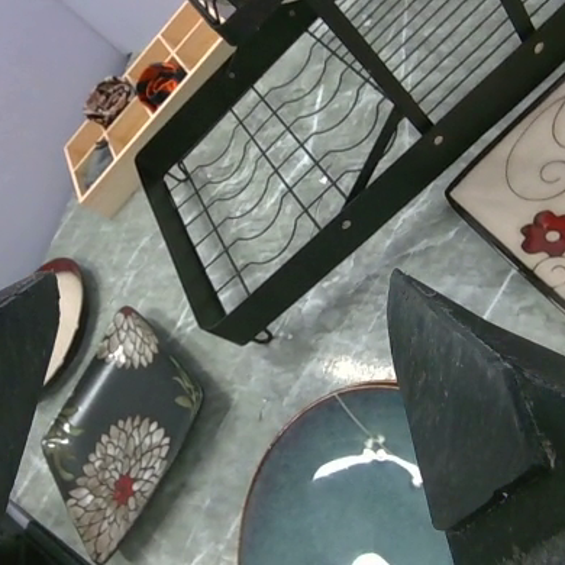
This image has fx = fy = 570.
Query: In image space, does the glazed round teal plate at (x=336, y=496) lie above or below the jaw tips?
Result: below
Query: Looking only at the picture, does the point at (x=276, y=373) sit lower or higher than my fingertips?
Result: lower
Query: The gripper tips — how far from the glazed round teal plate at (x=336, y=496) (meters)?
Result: 0.319 metres
